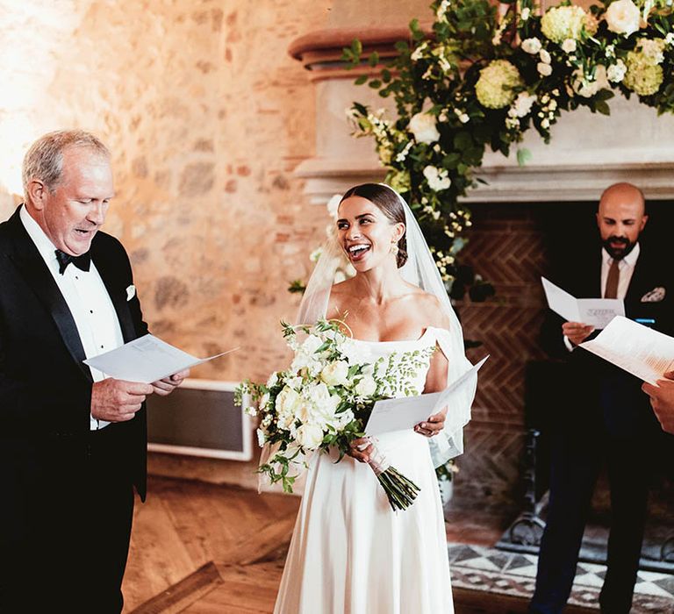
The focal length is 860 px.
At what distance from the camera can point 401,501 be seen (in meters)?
2.58

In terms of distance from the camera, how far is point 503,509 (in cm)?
522

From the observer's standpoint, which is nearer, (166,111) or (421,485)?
(421,485)

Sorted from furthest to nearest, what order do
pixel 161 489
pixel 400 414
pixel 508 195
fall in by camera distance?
pixel 161 489, pixel 508 195, pixel 400 414

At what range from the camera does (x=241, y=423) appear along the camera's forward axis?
549 centimetres

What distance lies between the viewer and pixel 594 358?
3.58m

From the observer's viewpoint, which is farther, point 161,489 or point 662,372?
point 161,489

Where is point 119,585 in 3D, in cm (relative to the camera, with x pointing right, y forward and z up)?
(-75, 295, -96)

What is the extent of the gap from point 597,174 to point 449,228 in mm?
828

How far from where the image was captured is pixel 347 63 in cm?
475

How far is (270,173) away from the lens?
18.0 ft

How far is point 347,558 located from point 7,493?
41.9 inches

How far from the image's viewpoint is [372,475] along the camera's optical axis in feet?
8.87

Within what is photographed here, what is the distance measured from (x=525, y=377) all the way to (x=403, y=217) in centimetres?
264

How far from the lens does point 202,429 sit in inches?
220

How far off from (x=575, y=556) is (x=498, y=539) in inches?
46.8

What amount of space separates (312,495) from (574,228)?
10.1 feet

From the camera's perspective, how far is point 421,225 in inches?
156

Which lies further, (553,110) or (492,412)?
(492,412)

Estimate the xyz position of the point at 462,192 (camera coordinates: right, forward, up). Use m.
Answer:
(0.59, 4.02, 0.54)

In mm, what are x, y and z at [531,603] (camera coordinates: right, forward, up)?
(833, 3672, -1269)

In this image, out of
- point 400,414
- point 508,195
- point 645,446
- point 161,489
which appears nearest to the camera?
point 400,414

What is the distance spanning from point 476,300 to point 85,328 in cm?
200
